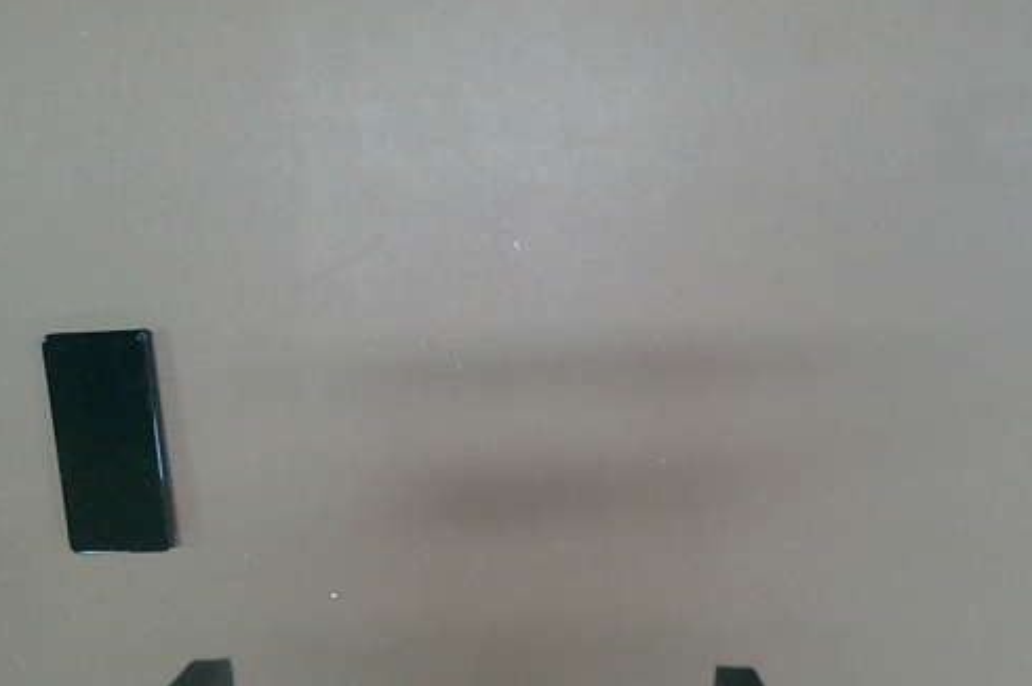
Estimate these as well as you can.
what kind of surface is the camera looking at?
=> Plain, flat grey-beige surface
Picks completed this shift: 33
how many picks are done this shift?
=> 33 picks
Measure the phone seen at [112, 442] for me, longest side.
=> Approx. 156 mm
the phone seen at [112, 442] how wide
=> Approx. 77 mm
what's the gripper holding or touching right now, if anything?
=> The gripper looks empty and isn't touching any object.
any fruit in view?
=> No, none visible
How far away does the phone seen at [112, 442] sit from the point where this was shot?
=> Approx. 557 mm
